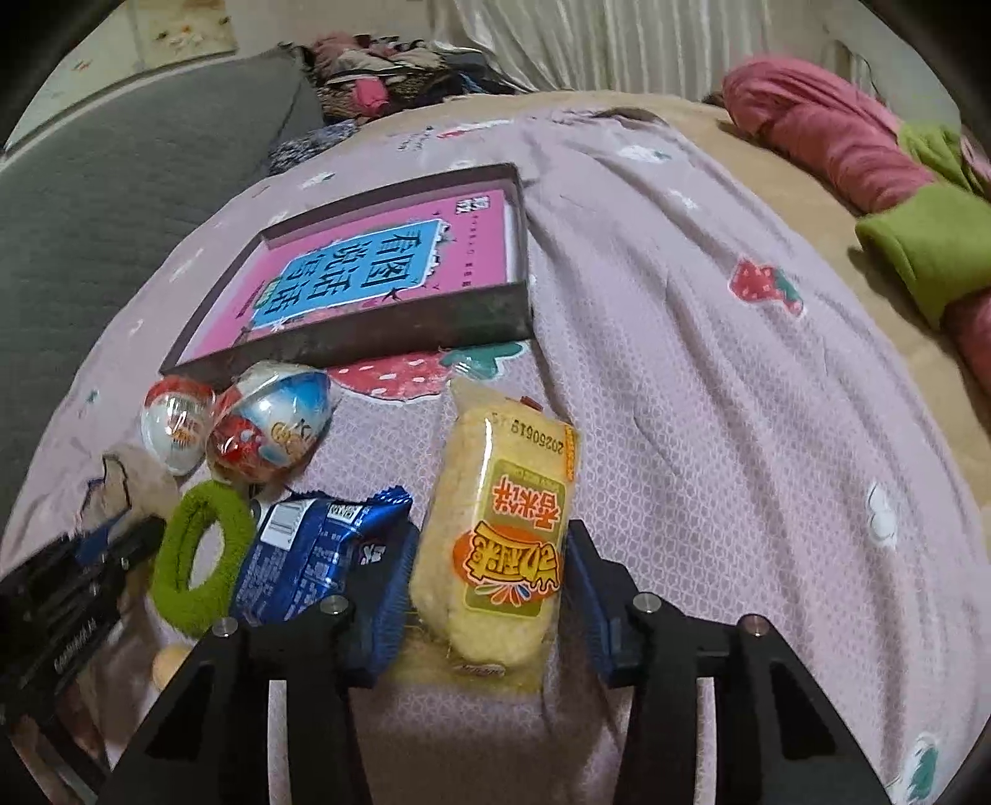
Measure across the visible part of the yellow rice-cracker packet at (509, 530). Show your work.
True span ≈ 4.1 cm
Opposite edges: (428, 514), (563, 542)
Apparent span = √((563 − 428)² + (542 − 514)²) = 138 px
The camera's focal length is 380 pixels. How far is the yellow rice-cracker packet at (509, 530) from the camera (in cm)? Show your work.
Depth = focal length × true span / apparent span = 380 × 4.1 / 138 = 11.3 cm
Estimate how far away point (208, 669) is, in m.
0.050
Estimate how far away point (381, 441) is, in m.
0.172
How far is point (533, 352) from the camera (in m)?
0.197
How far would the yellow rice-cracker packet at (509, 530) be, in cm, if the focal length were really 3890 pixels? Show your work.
Depth = focal length × true span / apparent span = 3890 × 4.1 / 138 = 115.6 cm
